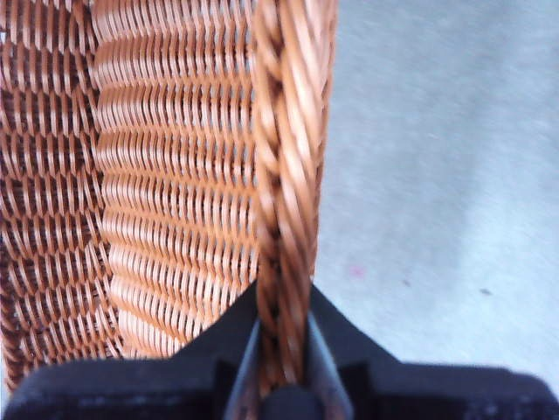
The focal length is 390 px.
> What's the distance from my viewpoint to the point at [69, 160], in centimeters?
23.2 cm
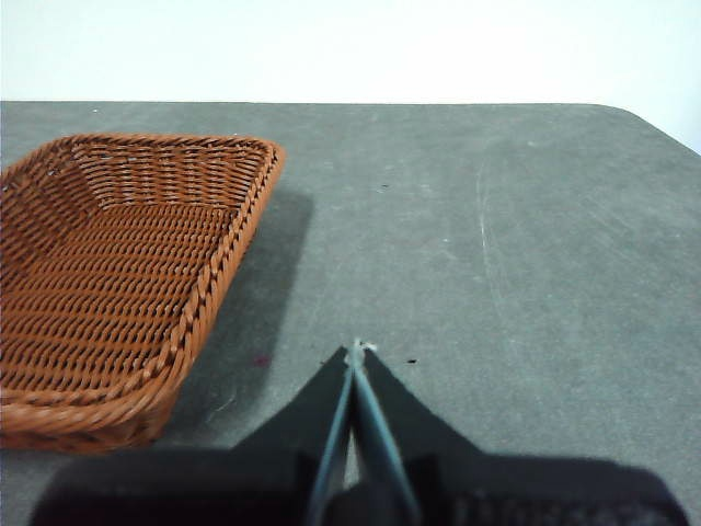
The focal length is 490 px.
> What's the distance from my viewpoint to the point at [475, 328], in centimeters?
31.8 cm
